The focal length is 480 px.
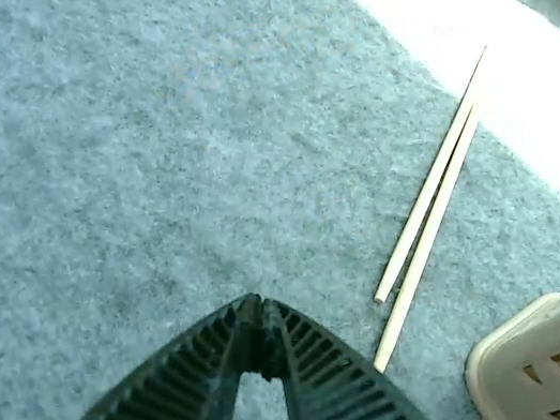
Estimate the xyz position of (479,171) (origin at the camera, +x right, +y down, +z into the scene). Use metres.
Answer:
(0.098, -0.019, 0.237)

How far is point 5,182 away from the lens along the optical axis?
0.636 ft

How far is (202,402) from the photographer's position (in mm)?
88

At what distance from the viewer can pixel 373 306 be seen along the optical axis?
7.53 inches

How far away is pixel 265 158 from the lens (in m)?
0.220

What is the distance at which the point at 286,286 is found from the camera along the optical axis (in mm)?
190

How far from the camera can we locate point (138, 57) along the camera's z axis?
23.9 centimetres

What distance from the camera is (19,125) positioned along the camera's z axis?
0.684ft

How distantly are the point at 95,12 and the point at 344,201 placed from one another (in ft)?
0.523

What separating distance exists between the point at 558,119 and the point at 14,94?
277 millimetres

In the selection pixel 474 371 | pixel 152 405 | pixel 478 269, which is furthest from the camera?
pixel 478 269

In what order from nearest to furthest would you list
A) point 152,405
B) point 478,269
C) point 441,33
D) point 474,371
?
point 152,405 → point 474,371 → point 478,269 → point 441,33

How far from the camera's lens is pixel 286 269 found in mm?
193

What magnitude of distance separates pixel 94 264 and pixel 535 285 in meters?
0.183

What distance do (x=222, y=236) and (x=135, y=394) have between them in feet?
0.364

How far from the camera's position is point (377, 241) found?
20.7 centimetres

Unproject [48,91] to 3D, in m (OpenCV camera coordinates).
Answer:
(-0.103, -0.053, 0.220)

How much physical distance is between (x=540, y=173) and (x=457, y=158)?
4.5cm

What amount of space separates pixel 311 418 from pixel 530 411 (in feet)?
0.366

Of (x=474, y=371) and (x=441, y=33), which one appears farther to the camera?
(x=441, y=33)

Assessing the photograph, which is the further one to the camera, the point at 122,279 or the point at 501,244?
the point at 501,244

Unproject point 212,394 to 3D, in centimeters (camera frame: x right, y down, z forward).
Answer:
(-1.2, 3.4, 8.8)
